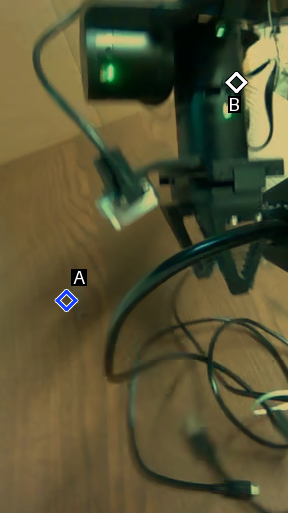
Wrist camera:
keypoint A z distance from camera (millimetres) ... 496
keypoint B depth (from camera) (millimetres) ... 237
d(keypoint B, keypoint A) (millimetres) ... 367
